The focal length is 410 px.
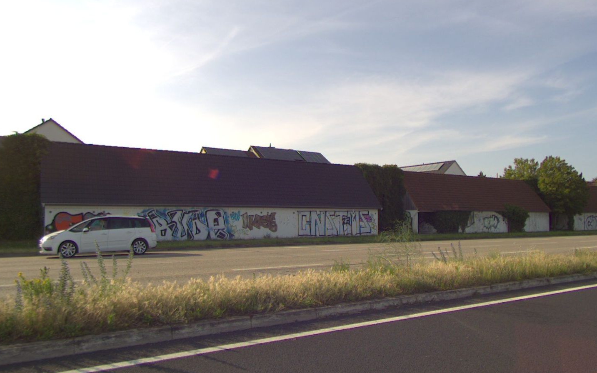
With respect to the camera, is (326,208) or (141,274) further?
(326,208)

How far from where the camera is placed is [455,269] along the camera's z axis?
784 centimetres

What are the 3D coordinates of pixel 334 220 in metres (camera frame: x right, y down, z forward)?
(3.10, 2.89, 35.89)

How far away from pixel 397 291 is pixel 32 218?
26105 millimetres

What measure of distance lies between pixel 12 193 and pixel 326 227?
908 inches

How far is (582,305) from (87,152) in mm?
28364

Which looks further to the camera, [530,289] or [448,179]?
[448,179]

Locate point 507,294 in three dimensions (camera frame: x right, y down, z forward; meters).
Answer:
(3.65, 1.84, 7.31)

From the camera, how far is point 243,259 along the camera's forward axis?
1308cm

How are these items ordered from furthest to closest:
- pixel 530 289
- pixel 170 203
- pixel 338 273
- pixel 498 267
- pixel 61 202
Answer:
pixel 170 203
pixel 61 202
pixel 498 267
pixel 530 289
pixel 338 273

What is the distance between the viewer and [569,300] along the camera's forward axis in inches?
273

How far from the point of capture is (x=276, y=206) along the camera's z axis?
32.7 meters

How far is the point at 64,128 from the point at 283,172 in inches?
847

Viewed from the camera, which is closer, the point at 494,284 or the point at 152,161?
the point at 494,284

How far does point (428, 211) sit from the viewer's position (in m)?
43.3

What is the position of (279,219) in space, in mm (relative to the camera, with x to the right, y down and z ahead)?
(-1569, 2577, 32780)

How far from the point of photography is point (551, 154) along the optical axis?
5631cm

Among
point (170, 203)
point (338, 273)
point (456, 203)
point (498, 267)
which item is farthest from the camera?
point (456, 203)

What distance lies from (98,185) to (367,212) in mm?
22863

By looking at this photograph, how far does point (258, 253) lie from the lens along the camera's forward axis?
50.3 feet

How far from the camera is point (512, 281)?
829cm

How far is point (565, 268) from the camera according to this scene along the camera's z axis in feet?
31.8

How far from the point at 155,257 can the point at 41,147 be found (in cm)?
1742
